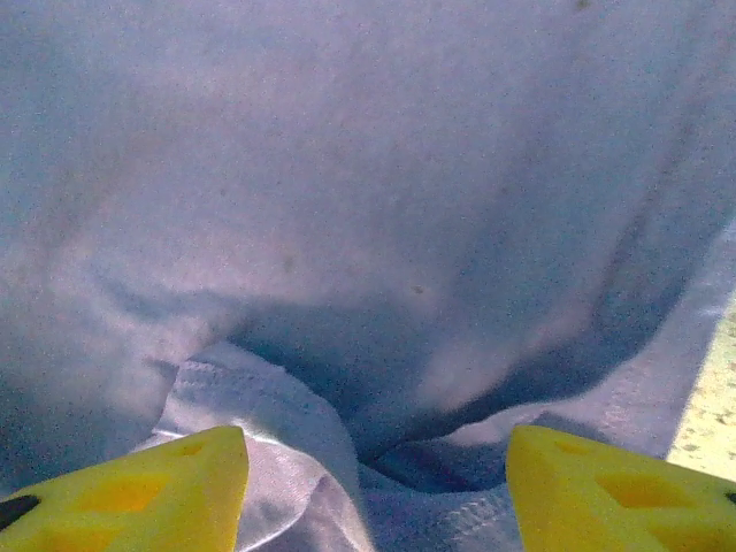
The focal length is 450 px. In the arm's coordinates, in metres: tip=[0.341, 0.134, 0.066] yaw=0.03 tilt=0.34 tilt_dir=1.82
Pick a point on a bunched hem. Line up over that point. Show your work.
Bunched hem: pixel (345, 459)
Going straight down, the gripper lands at: (388, 365)
Error right in the picture ≈ -0.011 m
Error up in the picture ≈ -0.019 m
Picture right, in the arm's axes = (cos(yaw), sin(yaw)) = (cos(0.03), sin(0.03)) = (1.000, 0.030)
Picture up, in the arm's axes = (-sin(yaw), cos(yaw)) = (-0.030, 1.000)
Move = error right × picture right + error up × picture up = -0.011 × (1.000, 0.030) + (-0.019) × (-0.030, 1.000) = (-0.010, -0.019) m
Goal = tip + move = (0.341, 0.134) + (-0.010, -0.019) = (0.331, 0.115) m
Length of the move = √((-0.010)² + (-0.019)²) = 0.021 m
Lined up already (within 0.02 m)? 0.021 ≥ 0.02, so no
